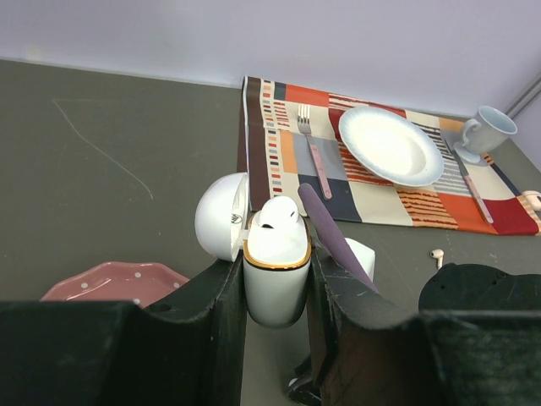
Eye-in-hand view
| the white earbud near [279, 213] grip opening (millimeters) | 14 |
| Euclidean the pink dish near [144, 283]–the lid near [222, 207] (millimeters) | 295 |
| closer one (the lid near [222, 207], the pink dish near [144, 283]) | lid |
